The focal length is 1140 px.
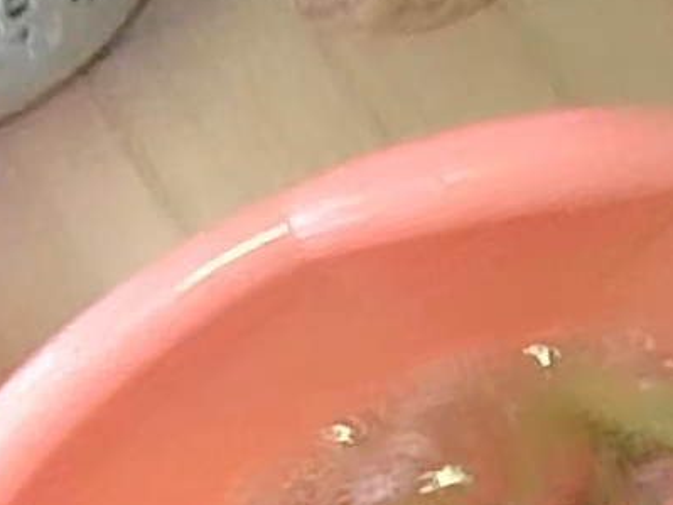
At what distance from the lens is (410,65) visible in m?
0.524

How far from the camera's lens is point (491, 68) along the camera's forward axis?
1.710 ft

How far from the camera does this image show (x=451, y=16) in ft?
1.729

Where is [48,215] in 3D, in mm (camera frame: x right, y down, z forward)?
(-130, -18, 535)

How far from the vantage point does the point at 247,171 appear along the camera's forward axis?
53.2cm

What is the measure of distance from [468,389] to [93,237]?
0.195m

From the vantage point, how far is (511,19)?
1.724 feet

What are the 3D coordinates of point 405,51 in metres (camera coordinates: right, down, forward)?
(0.032, -0.094, 0.525)

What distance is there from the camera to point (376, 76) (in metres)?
0.525

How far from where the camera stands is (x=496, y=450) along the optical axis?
0.432m

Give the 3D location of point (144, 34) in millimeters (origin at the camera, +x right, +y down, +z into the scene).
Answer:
(-89, -102, 536)

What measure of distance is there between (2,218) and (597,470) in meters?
0.287

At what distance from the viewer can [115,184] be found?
1.741 ft

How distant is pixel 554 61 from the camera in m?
0.516
